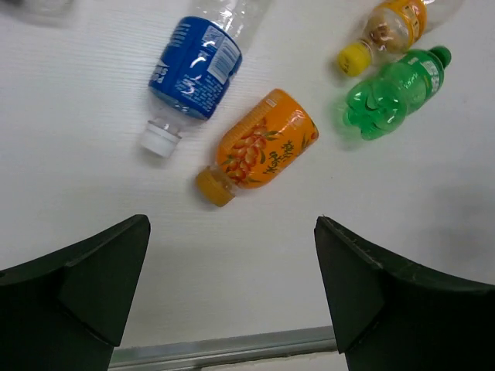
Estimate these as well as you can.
<question>Gust hitting the green cap seen at (442, 53) on its centre-facing side: would it move right or left in the photo?</question>
<answer>right</answer>
<question>If grasping right here misses the green cap seen at (442, 53), should the retry be further to the left or right in the camera view?</question>
<answer>right</answer>
